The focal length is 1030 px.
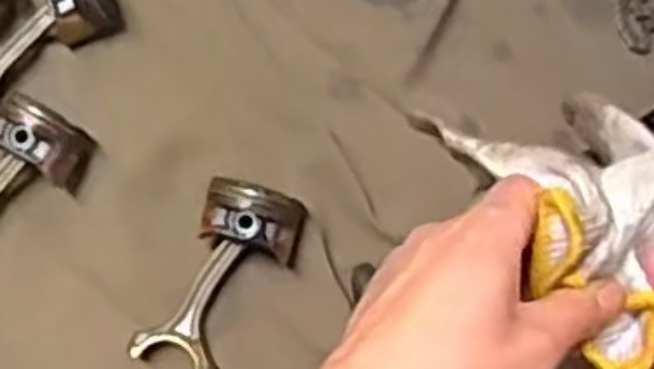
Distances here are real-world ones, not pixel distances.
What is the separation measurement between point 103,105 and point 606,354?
0.439m

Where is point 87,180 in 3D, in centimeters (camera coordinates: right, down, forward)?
(-17.7, -0.3, 75.4)

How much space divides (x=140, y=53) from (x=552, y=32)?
318 mm

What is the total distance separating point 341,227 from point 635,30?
0.278 m

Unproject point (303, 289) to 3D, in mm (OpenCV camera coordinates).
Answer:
(-17, 76, 745)

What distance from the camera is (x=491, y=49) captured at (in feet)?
2.647

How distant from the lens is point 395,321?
41.0 centimetres

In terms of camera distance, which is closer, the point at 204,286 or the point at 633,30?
the point at 204,286

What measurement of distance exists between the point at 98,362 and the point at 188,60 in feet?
0.775

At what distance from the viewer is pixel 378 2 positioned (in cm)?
81.1

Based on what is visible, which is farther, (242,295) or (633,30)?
(633,30)

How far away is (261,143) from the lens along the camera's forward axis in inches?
30.39

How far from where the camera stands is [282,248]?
71.3 cm

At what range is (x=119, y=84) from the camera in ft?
2.538

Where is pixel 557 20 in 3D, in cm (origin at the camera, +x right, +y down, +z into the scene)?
(17.8, -12.8, 81.9)

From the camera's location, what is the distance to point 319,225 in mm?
751

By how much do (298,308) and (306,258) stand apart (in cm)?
3.7

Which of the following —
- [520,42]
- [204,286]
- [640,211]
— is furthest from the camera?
[520,42]

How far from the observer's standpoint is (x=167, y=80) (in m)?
0.778

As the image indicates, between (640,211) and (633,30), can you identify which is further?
(633,30)

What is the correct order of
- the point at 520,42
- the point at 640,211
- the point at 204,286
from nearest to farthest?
1. the point at 640,211
2. the point at 204,286
3. the point at 520,42

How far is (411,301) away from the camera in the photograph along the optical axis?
414 mm

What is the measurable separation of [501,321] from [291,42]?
1.389 feet
